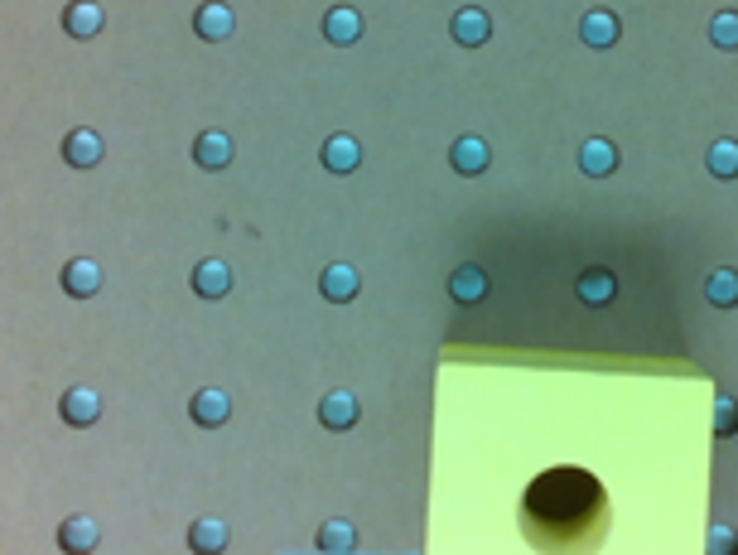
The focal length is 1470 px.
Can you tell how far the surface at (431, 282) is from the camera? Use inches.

11.4 in.

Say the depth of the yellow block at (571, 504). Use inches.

11.2 in.

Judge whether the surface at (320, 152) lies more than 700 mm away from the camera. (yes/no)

No.

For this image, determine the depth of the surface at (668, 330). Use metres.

0.287 m.

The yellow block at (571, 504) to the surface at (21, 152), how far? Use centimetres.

12.7 cm.

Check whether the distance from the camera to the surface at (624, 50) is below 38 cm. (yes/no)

Yes.

